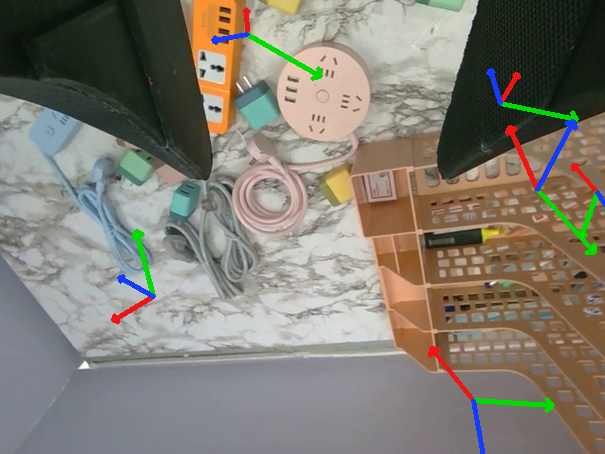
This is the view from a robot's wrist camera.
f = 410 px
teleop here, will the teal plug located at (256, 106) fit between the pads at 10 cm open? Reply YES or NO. YES
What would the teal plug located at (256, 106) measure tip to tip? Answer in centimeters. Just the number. 6.8
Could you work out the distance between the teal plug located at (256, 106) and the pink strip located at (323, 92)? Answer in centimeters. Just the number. 8.4
